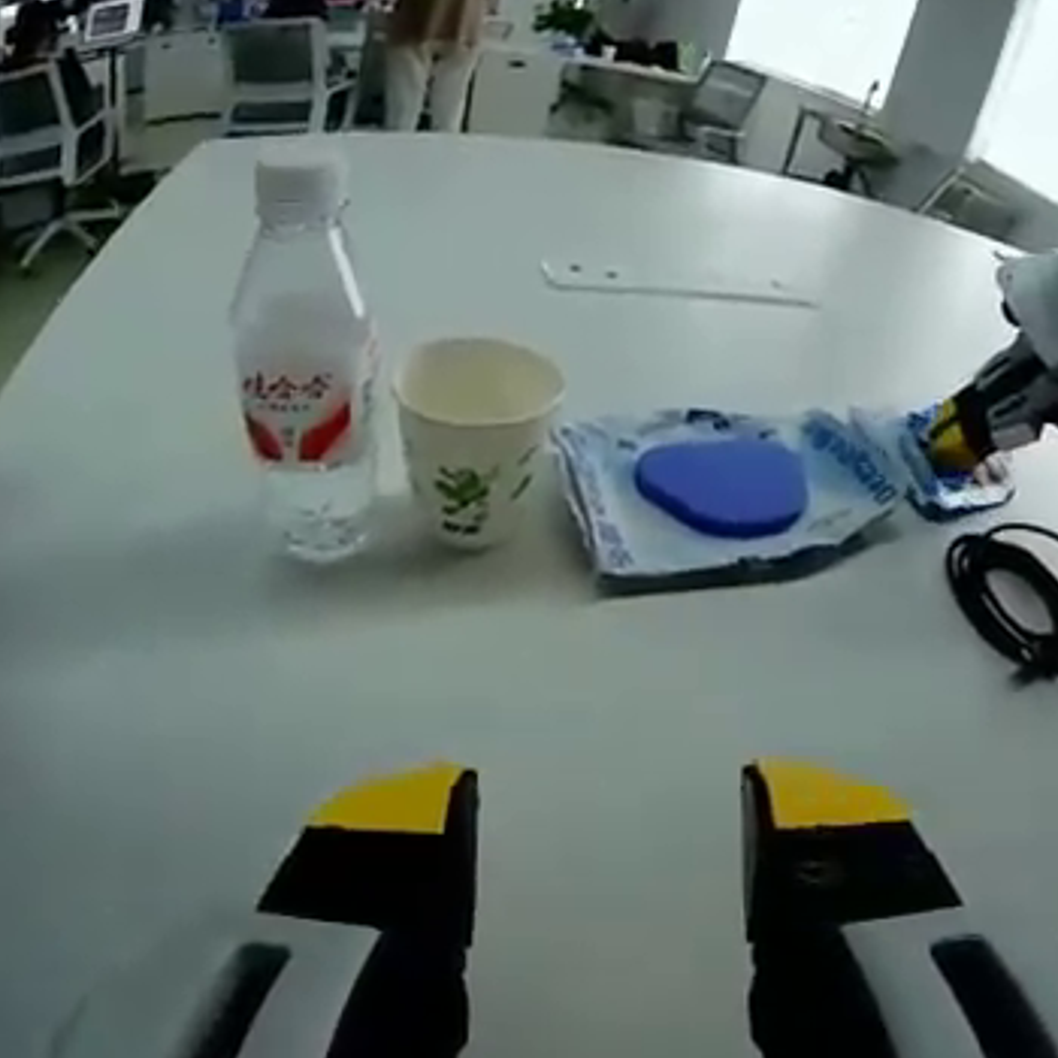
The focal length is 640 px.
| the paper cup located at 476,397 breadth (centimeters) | 6 |
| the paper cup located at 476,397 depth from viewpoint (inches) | 11 |
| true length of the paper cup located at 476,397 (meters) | 0.09 |
